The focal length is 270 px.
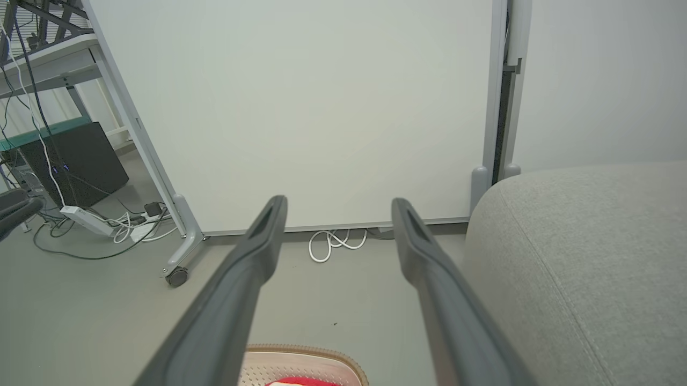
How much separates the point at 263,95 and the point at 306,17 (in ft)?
0.708

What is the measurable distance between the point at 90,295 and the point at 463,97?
1.339m

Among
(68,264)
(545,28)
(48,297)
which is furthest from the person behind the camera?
(68,264)

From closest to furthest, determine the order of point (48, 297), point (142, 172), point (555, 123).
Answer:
point (555, 123), point (48, 297), point (142, 172)

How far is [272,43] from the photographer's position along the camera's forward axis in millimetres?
631

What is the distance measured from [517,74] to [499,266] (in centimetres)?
48.4

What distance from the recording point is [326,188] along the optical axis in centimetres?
81.3

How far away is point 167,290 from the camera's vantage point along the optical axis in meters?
0.845

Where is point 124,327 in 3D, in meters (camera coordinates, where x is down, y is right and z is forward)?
(0.393, -0.628, 0.737)

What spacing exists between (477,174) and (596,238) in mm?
467

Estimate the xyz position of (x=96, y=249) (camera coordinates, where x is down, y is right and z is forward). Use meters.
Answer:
(0.259, -1.097, 1.145)

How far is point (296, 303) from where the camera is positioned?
0.720 metres

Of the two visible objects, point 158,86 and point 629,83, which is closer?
point 629,83

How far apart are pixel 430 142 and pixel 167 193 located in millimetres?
1025

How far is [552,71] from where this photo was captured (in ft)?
1.883

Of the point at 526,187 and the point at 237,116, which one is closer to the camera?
the point at 526,187

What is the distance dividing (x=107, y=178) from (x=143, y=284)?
1440 millimetres

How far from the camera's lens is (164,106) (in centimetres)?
75.3

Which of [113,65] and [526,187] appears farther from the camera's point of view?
[113,65]

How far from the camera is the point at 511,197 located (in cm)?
40.4

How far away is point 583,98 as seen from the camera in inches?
23.16

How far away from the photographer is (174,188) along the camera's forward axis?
35.31 inches

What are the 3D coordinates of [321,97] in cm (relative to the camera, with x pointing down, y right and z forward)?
(-24.4, -4.9, 67.9)
